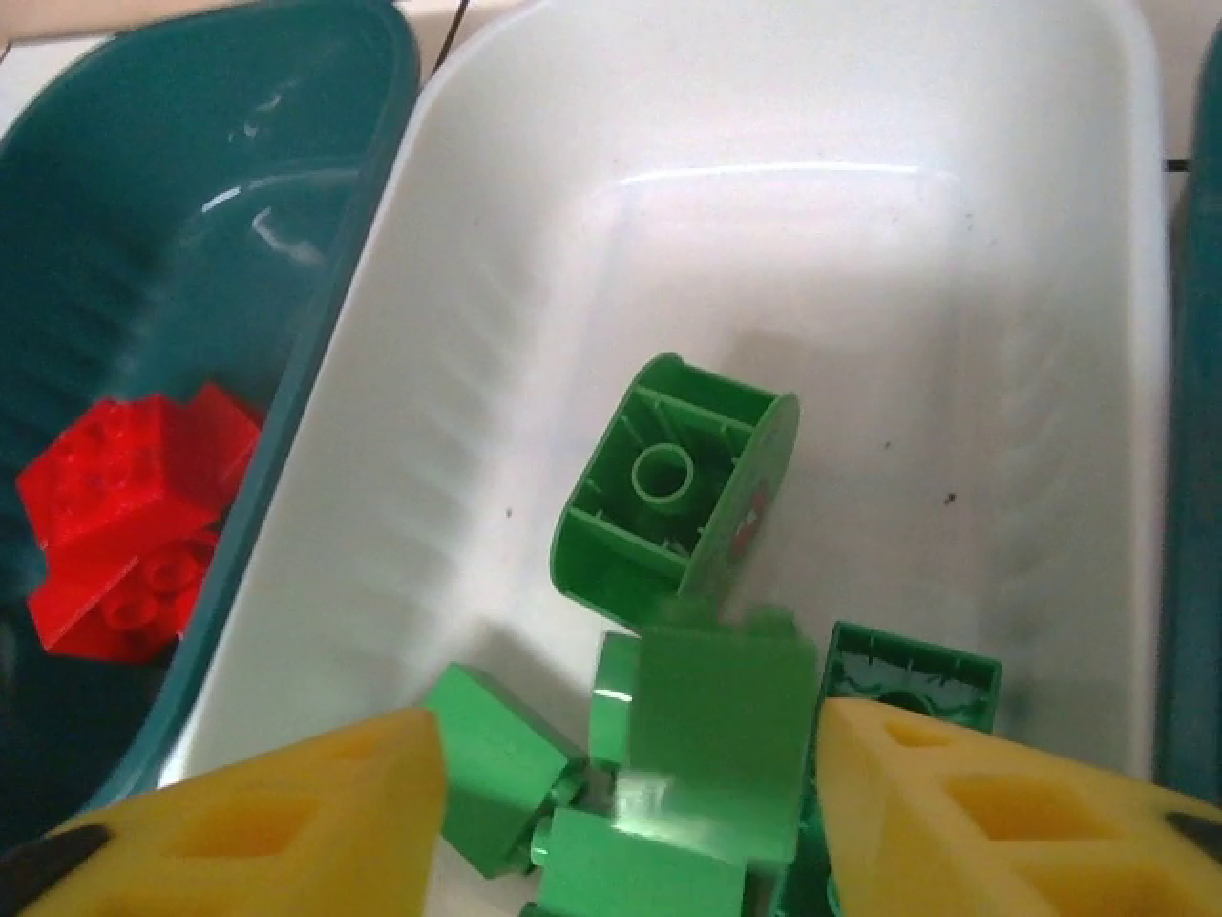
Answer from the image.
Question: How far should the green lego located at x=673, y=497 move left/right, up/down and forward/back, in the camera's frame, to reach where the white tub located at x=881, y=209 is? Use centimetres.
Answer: right: 6.3, then up: 7.8, then forward: 5.8

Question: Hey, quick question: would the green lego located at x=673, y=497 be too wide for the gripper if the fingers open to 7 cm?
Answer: no

